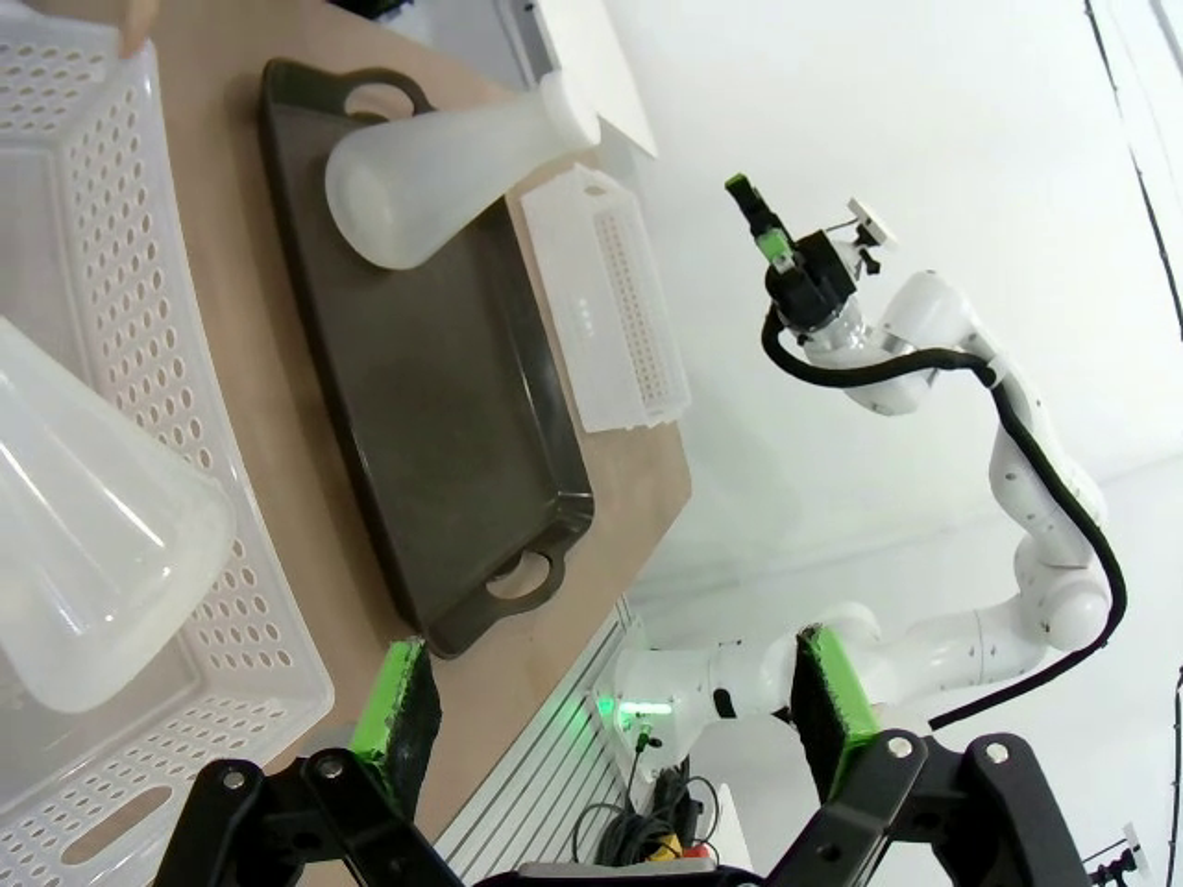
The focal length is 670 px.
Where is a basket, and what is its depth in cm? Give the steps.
Position in the image: (585, 220)
Endpoints: (571, 171), (640, 425)
Span in pixels = √((640 − 571)² + (425 − 171)²) = 263 px
Actual span ≈ 27.9 cm
Distance from the camera = focal length × actual span / span in pixels = 670 × 27.9 / 263 = 71.1 cm
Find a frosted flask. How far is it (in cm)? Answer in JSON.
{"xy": [413, 180], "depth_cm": 37.6}
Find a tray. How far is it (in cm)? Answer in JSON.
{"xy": [433, 359], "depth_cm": 48.0}
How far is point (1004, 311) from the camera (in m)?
1.411
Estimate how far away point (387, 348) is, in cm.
43.1
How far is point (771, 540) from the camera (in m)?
1.822
